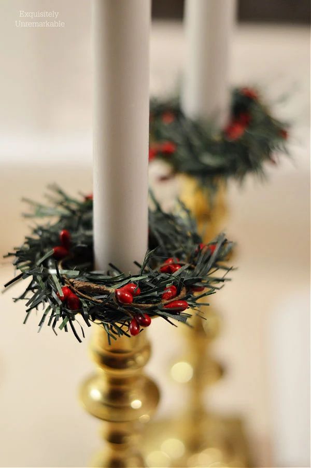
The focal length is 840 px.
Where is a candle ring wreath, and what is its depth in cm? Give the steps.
Pixel: (115, 288)
Edge pixels: (14, 264), (225, 274)
Size in the image = √((225 − 14)² + (274 − 264)²) = 211 px
True size ≈ 8.5 cm
Depth = focal length × true size ÷ size in the image = 840 × 8.5 ÷ 211 = 33.8 cm
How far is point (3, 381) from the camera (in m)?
0.45
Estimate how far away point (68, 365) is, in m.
0.47
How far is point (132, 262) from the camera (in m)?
0.34
